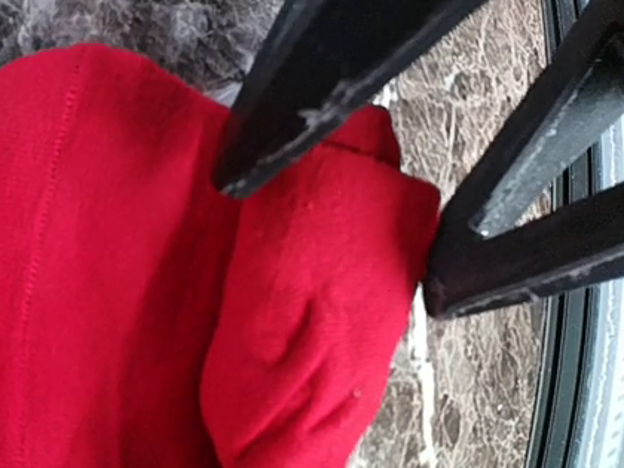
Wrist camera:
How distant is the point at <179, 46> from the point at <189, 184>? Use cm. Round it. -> 3 cm
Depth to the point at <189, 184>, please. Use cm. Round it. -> 8 cm
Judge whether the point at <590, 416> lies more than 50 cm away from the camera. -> No
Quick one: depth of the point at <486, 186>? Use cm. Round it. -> 8 cm
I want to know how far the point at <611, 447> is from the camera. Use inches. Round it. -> 9 in
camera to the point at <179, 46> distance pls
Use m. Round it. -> 0.09 m
